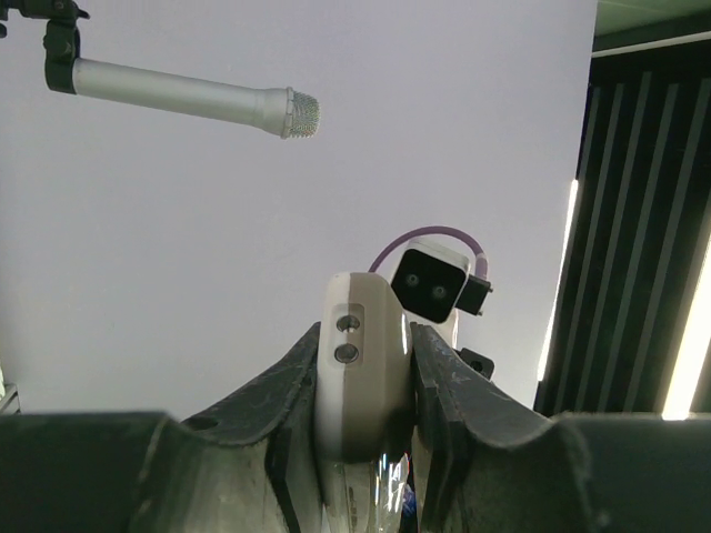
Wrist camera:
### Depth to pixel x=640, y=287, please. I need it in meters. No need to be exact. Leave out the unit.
2.47

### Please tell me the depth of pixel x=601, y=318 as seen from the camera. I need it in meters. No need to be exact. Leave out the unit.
2.69

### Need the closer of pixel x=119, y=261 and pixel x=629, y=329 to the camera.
pixel x=119, y=261

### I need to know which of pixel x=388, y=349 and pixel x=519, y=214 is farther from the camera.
pixel x=519, y=214

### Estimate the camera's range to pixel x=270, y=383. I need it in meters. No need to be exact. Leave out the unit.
0.09

